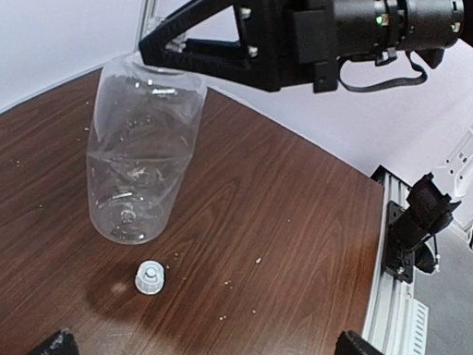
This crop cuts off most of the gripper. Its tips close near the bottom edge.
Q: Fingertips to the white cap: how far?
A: 0.250 m
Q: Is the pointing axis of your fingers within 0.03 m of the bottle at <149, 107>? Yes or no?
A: no
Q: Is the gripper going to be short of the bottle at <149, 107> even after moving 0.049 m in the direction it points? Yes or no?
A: yes
